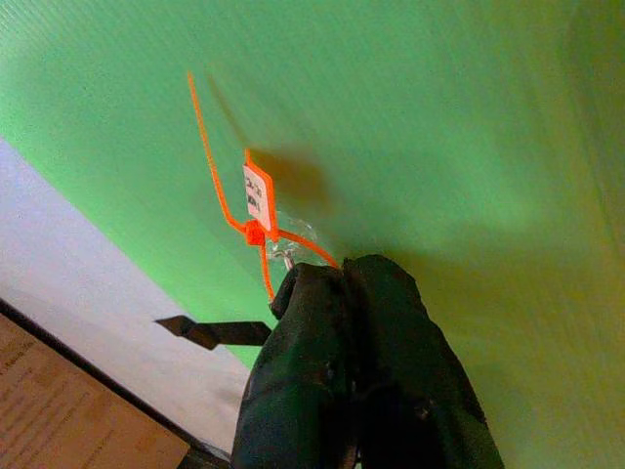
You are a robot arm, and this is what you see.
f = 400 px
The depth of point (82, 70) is 10 cm.
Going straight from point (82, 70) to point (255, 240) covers 6 cm.
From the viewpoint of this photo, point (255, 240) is 10 cm away.
